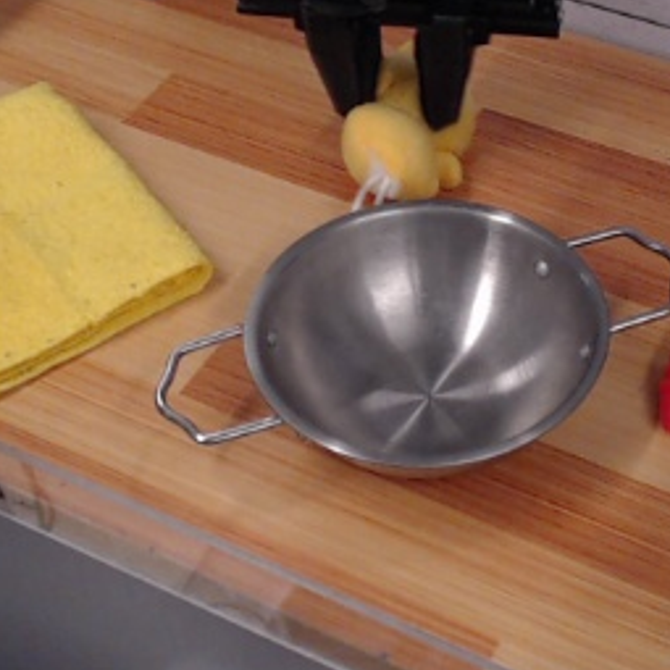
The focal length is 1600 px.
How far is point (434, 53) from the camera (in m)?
0.479
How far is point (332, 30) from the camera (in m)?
0.480
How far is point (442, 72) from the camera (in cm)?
48.5
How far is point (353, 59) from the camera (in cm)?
49.3
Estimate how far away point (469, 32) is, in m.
0.472
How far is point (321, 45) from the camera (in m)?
0.486
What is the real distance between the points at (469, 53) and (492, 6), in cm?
1.6
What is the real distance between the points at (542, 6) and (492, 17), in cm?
1.5
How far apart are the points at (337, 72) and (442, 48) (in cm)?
3.7
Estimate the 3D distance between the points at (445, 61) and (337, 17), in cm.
3.5
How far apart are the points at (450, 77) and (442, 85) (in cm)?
0.5
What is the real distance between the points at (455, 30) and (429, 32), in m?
0.008
